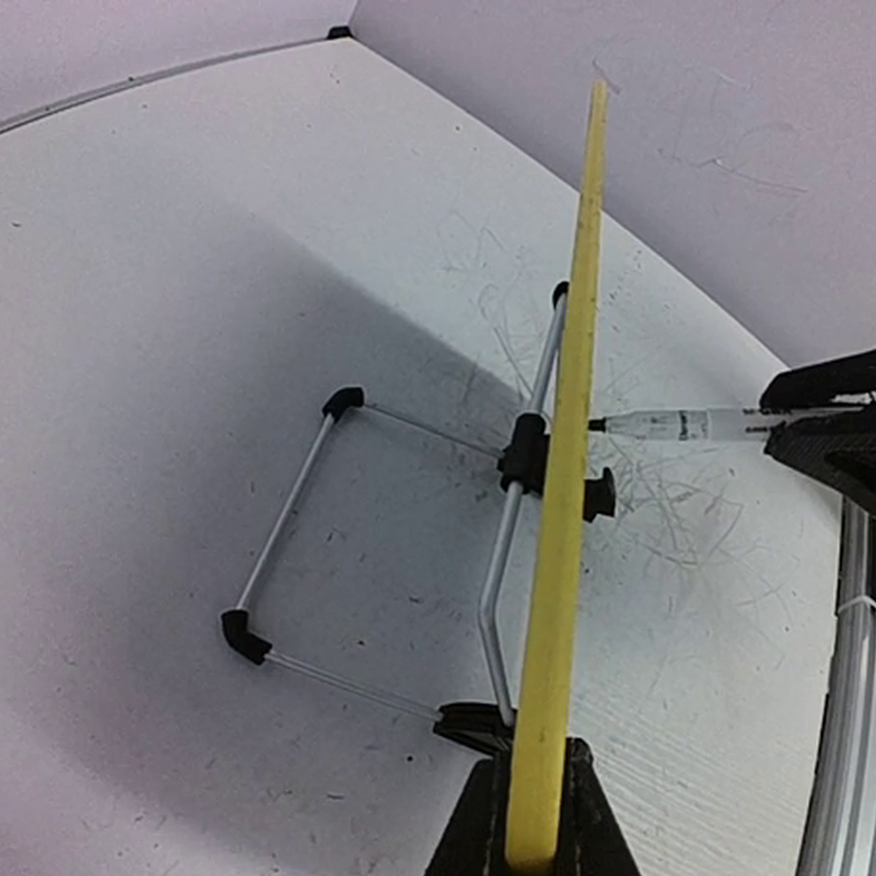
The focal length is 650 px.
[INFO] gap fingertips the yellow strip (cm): 2.9
